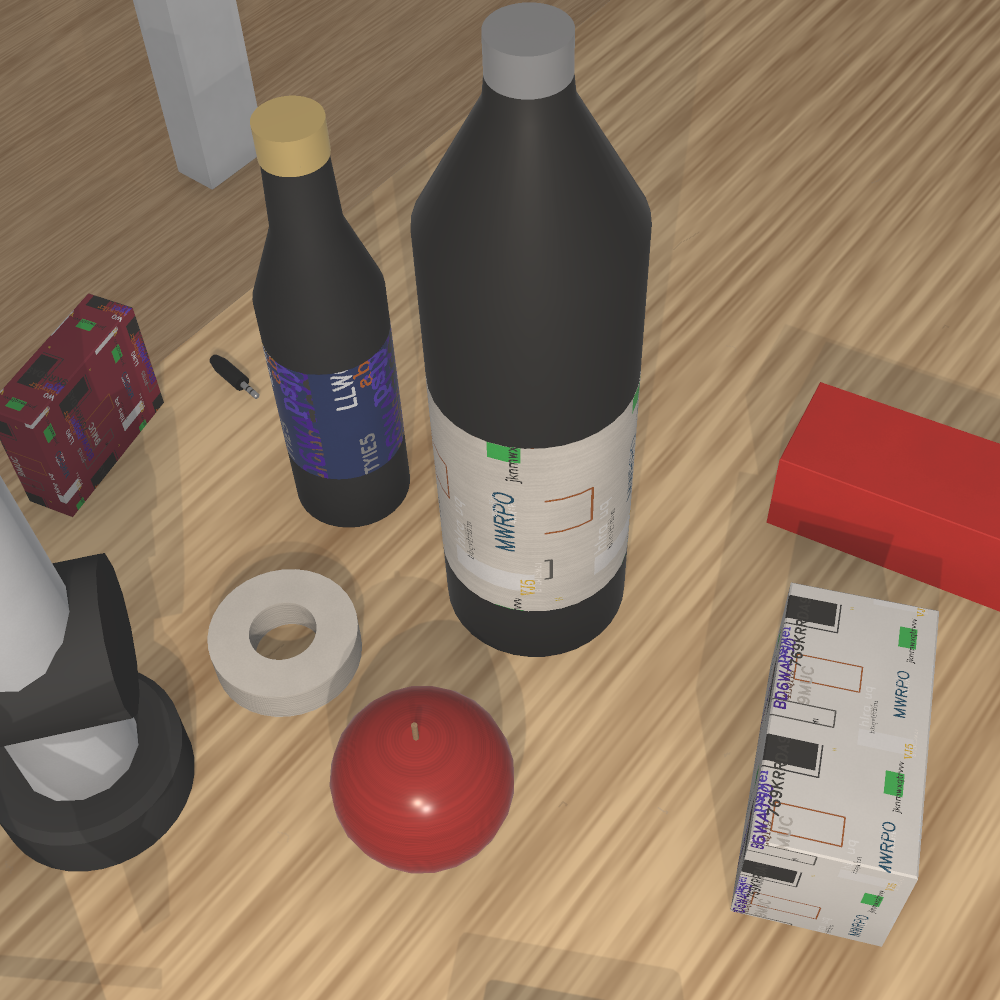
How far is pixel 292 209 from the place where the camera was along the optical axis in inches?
22.01

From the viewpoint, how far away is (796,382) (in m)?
0.759

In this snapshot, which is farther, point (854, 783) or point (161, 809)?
point (161, 809)

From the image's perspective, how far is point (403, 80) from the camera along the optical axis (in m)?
2.351

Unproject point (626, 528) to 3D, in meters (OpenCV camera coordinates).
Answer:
(0.058, 0.013, 0.623)

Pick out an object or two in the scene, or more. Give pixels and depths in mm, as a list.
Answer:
- bottle (532,345): 487 mm

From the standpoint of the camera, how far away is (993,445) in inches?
26.00

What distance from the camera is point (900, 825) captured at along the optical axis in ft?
1.708

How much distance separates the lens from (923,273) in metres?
0.809

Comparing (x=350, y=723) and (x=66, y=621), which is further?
(x=350, y=723)

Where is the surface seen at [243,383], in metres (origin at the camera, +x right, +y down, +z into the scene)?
(-0.143, -0.065, 0.761)

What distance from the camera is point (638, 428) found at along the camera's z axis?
741 mm

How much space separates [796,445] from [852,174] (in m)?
0.282

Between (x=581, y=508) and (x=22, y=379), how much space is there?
296mm

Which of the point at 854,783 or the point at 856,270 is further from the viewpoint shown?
the point at 856,270

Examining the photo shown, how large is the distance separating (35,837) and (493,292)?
0.302m

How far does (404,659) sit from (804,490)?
0.211m

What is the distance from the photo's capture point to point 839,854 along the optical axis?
1.687ft
